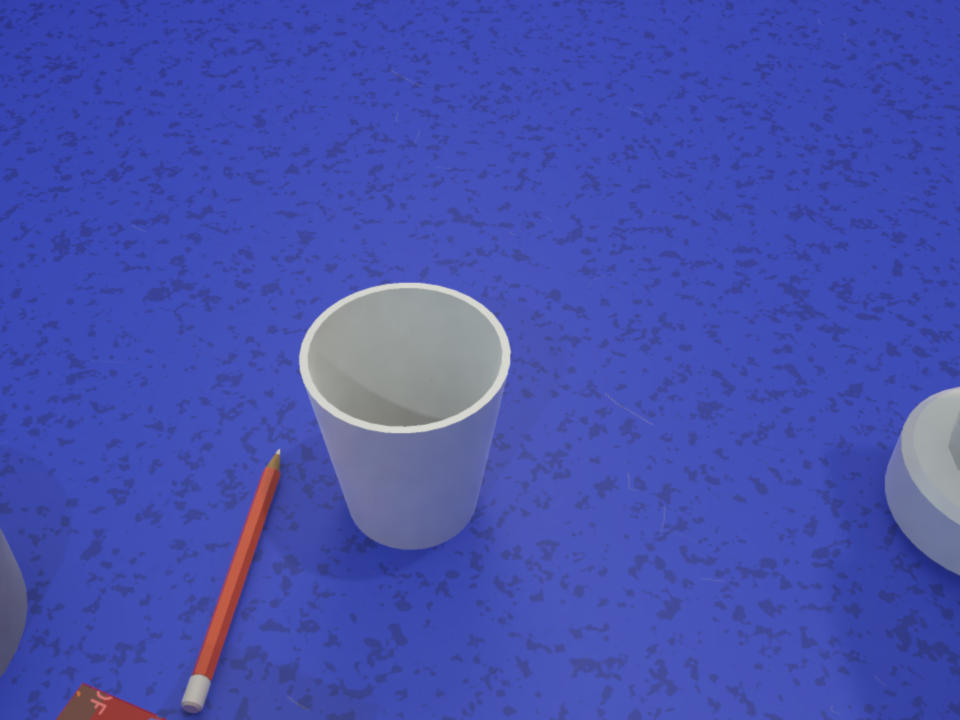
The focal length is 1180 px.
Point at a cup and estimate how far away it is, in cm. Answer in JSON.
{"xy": [406, 383], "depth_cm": 50.0}
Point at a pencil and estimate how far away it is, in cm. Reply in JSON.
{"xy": [231, 590], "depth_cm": 46.5}
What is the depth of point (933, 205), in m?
0.650
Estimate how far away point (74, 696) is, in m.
0.357
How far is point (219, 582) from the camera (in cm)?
47.6
